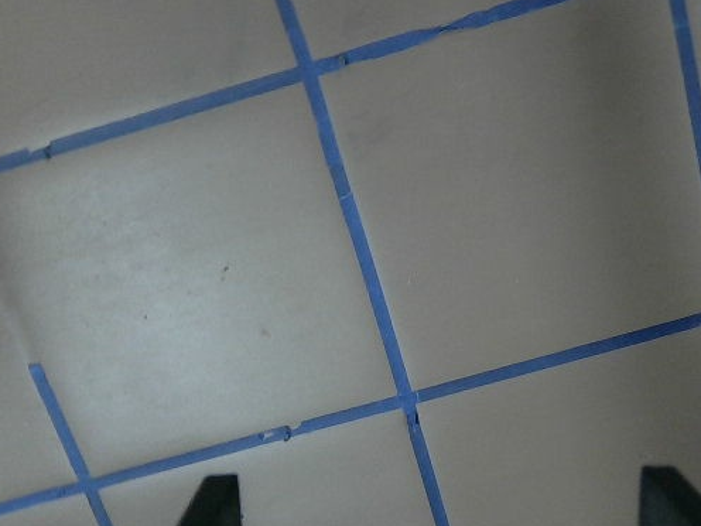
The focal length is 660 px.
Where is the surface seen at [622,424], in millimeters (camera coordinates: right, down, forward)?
(201, 120, 478)

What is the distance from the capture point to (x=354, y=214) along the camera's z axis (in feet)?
1.452

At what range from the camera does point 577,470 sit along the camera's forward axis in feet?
1.604

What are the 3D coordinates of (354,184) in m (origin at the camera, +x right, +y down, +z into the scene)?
(0.002, -0.052, 0.437)

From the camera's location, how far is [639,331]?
458mm

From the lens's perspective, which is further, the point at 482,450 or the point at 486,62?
the point at 482,450

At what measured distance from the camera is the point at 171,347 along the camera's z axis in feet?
1.549

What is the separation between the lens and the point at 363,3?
1.334 ft

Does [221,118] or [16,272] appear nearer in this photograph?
[221,118]

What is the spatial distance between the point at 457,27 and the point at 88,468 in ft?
1.337

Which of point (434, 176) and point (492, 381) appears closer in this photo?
point (434, 176)

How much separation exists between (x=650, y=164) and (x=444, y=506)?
291 mm

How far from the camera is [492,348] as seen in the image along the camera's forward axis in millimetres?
465

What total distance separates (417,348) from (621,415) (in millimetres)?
160

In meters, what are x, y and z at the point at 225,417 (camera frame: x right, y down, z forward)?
(-0.090, 0.112, 0.485)

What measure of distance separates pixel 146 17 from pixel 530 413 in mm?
375

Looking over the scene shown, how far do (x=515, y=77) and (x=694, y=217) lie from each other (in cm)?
15.7

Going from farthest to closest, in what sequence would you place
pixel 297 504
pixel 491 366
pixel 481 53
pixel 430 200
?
1. pixel 297 504
2. pixel 491 366
3. pixel 430 200
4. pixel 481 53

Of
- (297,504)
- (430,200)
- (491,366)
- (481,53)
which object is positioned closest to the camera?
(481,53)

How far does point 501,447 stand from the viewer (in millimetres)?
486

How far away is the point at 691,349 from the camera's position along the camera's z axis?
0.461 metres

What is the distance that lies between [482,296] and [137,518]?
30.9 cm

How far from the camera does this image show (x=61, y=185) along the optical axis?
1.457 ft
